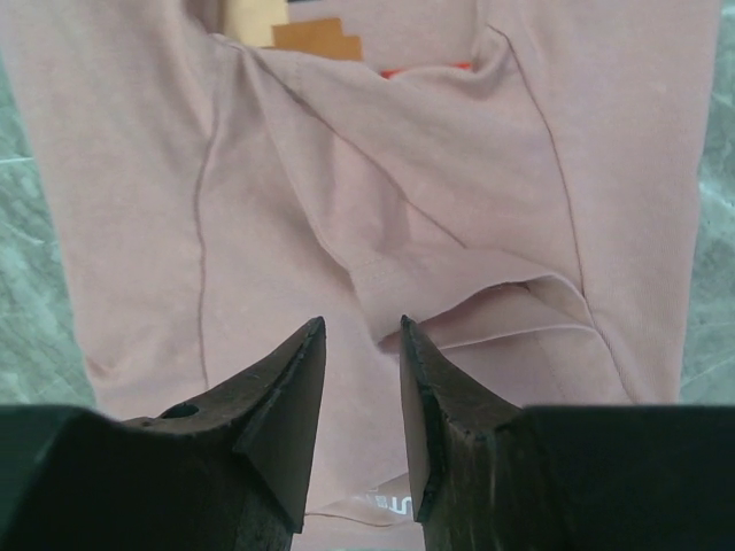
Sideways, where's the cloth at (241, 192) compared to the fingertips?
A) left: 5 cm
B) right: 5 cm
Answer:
A)
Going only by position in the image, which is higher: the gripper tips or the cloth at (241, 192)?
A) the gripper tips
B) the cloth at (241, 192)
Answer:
B)
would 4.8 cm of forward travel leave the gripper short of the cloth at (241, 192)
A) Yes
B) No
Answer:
A)
